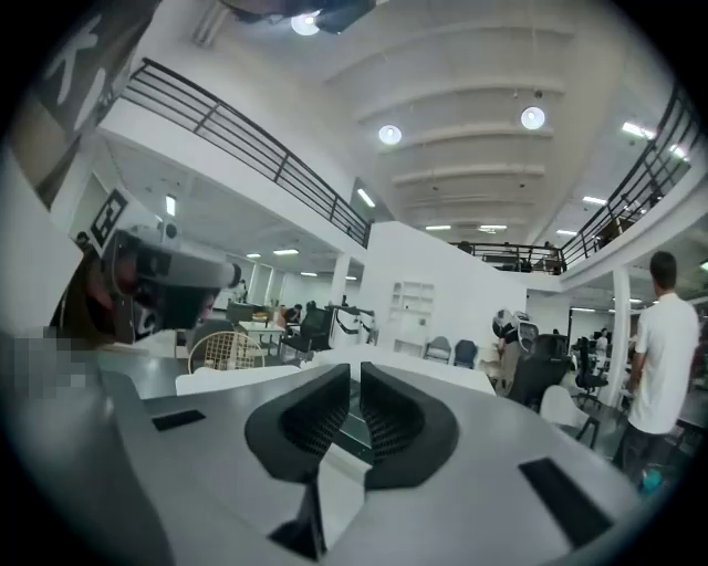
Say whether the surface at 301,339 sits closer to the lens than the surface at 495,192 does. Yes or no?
yes

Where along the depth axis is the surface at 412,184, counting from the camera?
about 594 cm

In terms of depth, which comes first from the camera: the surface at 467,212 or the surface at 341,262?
the surface at 341,262

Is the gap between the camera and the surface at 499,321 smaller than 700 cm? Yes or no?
yes

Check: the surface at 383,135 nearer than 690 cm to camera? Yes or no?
yes

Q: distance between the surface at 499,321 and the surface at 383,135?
about 480 cm

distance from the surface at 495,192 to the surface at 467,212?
about 169 cm

